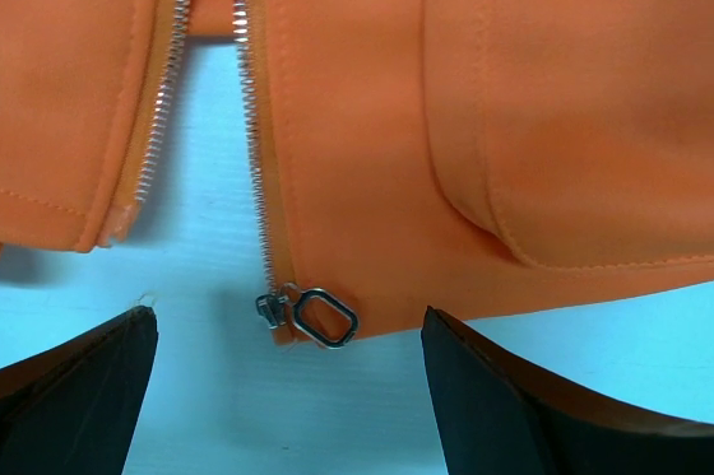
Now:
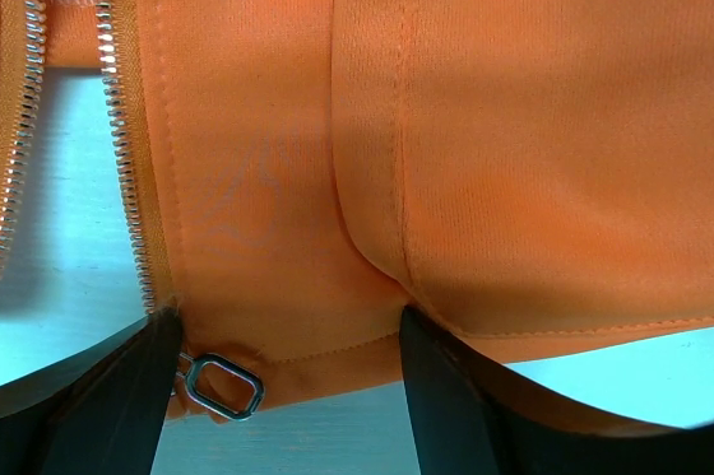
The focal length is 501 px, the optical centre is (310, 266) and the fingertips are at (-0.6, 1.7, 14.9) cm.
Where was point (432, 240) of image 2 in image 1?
[512, 178]
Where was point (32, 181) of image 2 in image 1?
[170, 128]
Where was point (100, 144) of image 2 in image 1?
[221, 99]
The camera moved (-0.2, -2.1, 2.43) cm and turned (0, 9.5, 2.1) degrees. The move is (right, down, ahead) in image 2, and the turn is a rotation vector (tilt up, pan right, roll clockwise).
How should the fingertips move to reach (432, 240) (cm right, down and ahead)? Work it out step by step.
In image 1: (512, 178)
Lens distortion: small
Corrected for the turn = (512, 178) rotated by (0, -9.5, -2.1) degrees = (418, 177)
Parallax in y = 177 - 240 = -63 px
Pixels from centre = 177 - 266 = -89 px
Depth = (focal length * move down - pixels from centre * move ahead) / parallax = (501 * (-2.1) - (-89) * 2.43) / (-63) = (-1052.1 - (-216.27)) / (-63) = -835.83 / (-63) = 13.3 cm
Right of the camera = (x - centre x) * depth / focal length = (432 - 310) * 13.3 / 501 = 3.2 cm
Down from the camera = (y - centre y) * depth / focal length = (240 - 266) * 13.3 / 501 = -0.7 cm
From the fingertips = (right, down, depth) - fingertips = (3.2, -0.7, 13.3) - (-0.6, 1.7, 14.9) = (3.8, -2.4, -1.6) cm
Between the fingers? no
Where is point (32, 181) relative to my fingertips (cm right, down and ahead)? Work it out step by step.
In image 1: (170, 128)
Lens distortion: small
Corrected for the turn = (170, 128) rotated by (0, -9.5, -2.1) degrees = (70, 126)
Parallax in y = 126 - 181 = -55 px
Pixels from centre = 126 - 266 = -140 px
Depth = (focal length * move down - pixels from centre * move ahead) / parallax = (501 * (-2.1) - (-140) * 2.43) / (-55) = (-1052.1 - (-340.2)) / (-55) = -711.9 / (-55) = 12.9 cm
Right of the camera = (x - centre x) * depth / focal length = (32 - 310) * 12.9 / 501 = -7.2 cm
Down from the camera = (y - centre y) * depth / focal length = (181 - 266) * 12.9 / 501 = -2.2 cm
From the fingertips = (right, down, depth) - fingertips = (-7.2, -2.2, 12.9) - (-0.6, 1.7, 14.9) = (-6.6, -3.9, -2.0) cm
Between the fingers? no
